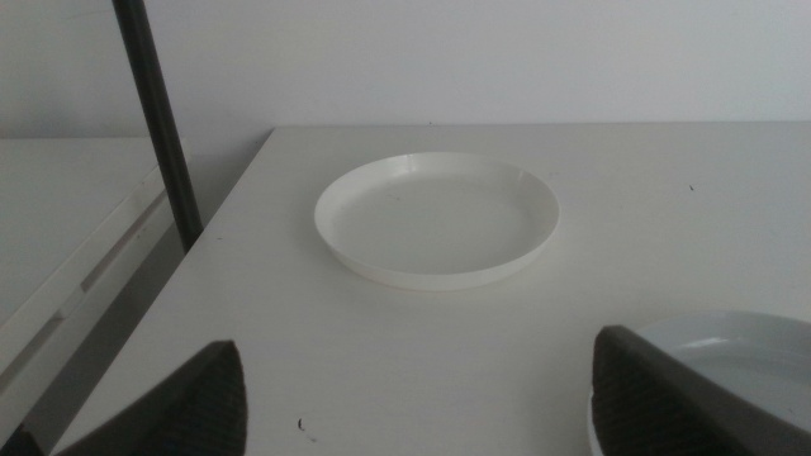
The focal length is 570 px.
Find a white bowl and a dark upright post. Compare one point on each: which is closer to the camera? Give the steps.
White bowl: at (437, 218), depth ≈ 47.5 cm
Dark upright post: at (160, 120), depth ≈ 42.7 cm
Depths: 42.7 < 47.5
Closer: dark upright post
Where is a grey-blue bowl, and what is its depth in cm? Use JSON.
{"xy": [748, 361], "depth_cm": 32.4}
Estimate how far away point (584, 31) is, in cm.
56.7
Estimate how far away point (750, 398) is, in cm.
30.1
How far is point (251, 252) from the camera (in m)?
0.444
